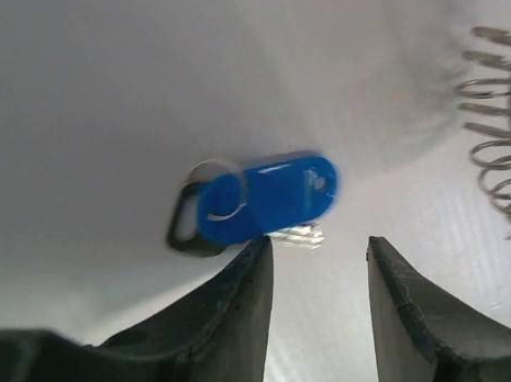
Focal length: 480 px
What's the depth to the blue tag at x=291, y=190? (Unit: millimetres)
The depth is 152 millimetres.
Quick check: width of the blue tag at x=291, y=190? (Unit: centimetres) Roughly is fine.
It's about 2 centimetres across.
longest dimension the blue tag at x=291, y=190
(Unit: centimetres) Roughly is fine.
It's about 5 centimetres long.
